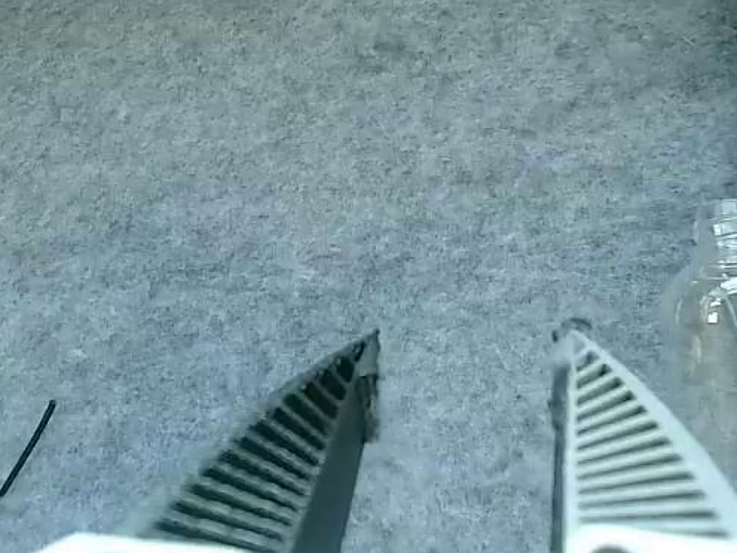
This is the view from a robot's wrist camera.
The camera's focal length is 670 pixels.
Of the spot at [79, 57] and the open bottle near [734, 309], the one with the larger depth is the spot at [79, 57].
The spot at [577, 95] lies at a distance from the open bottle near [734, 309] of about 9.3 cm.
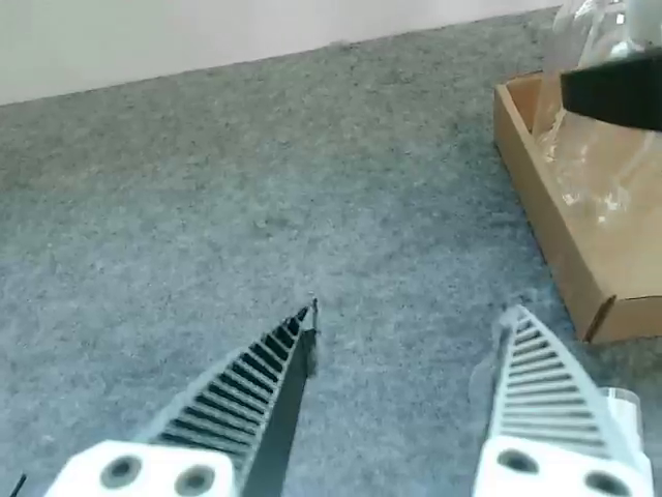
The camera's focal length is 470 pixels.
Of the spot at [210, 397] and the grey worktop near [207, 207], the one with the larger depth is the grey worktop near [207, 207].
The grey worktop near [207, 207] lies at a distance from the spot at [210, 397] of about 23.8 cm.
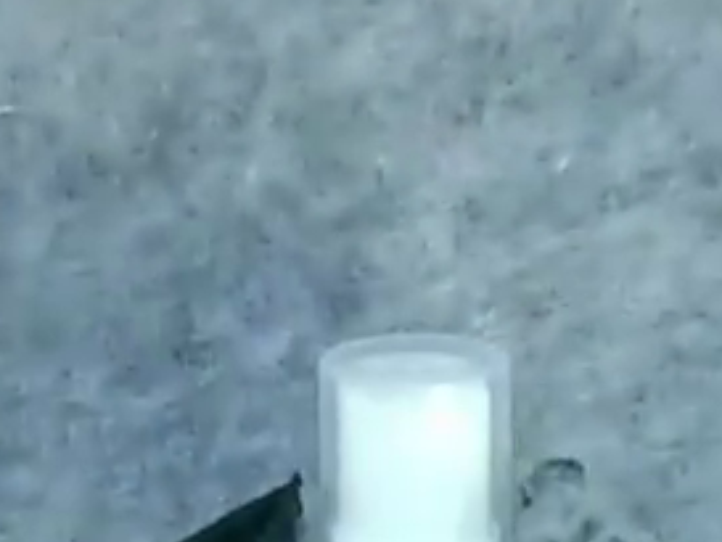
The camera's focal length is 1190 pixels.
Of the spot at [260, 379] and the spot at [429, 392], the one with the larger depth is the spot at [260, 379].
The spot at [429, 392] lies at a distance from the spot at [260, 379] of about 3.3 cm.
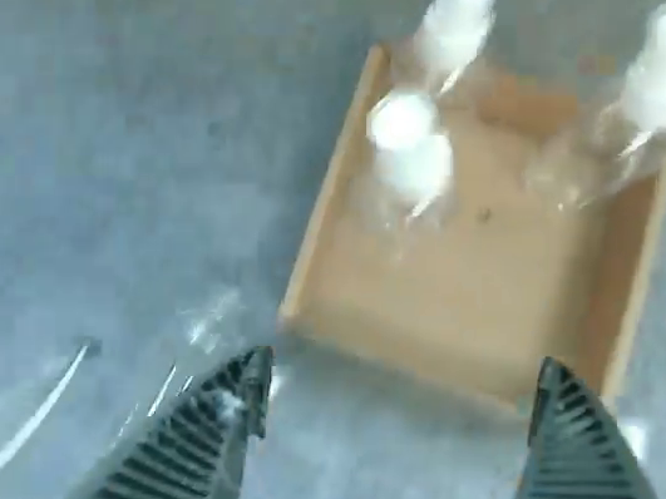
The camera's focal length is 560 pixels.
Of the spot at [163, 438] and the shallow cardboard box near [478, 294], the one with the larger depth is the shallow cardboard box near [478, 294].
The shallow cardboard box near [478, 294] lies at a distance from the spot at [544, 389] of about 18.9 cm.
